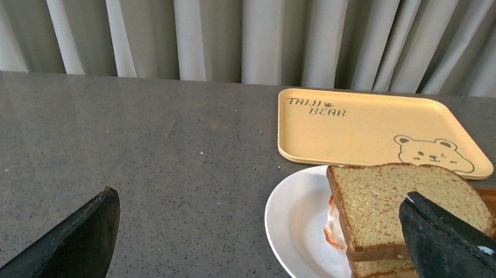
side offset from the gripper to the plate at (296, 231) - 7.0 cm to the right
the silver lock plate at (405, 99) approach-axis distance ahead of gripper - not in this picture
